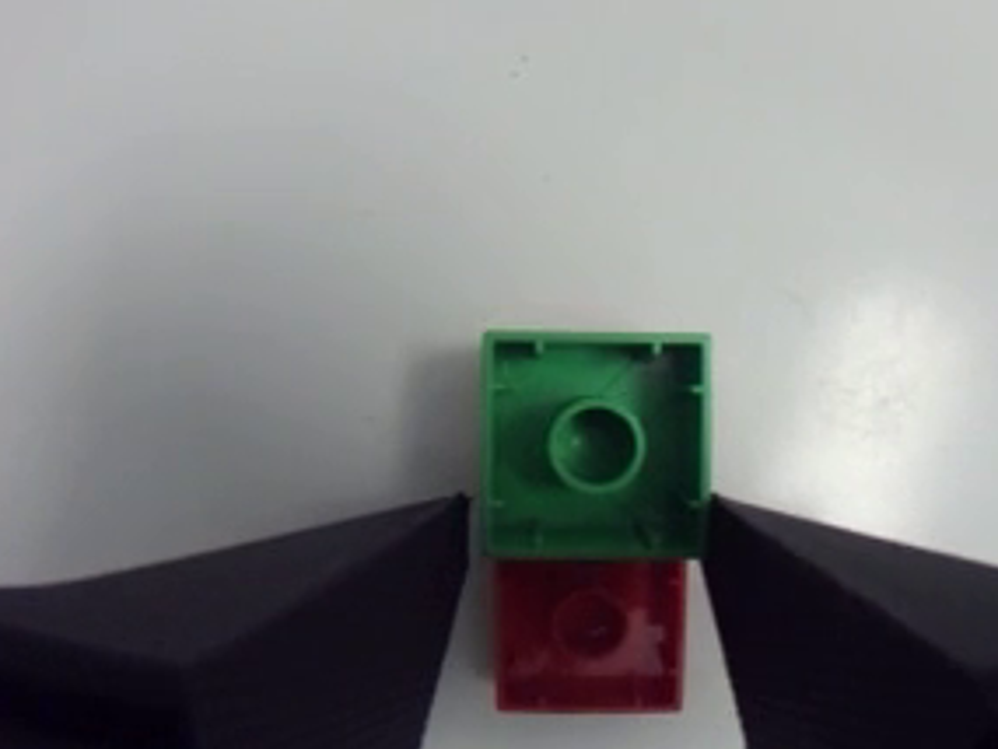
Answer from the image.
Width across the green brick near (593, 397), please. About 3.2 cm.
